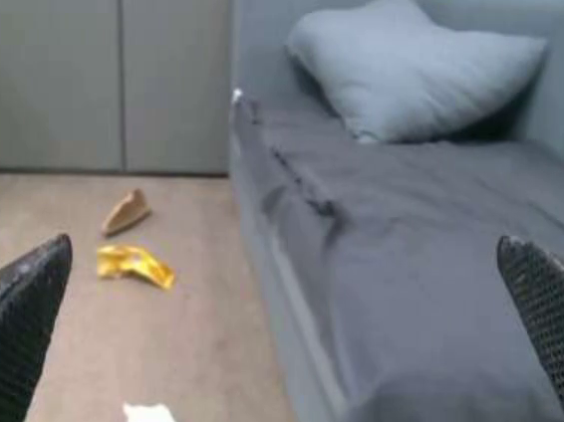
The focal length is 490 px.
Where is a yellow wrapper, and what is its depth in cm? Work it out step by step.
Location: (116, 260)
Edge pixels: (96, 258), (173, 272)
Apparent span = sqrt((173 - 96)**2 + (272 - 258)**2) = 78 px
True span ~ 18.7 cm
Depth = focal length * true span / apparent span = 490 * 18.7 / 78 = 117.5 cm
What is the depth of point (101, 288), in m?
1.125
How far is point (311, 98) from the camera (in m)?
1.657
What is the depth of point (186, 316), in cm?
104.2
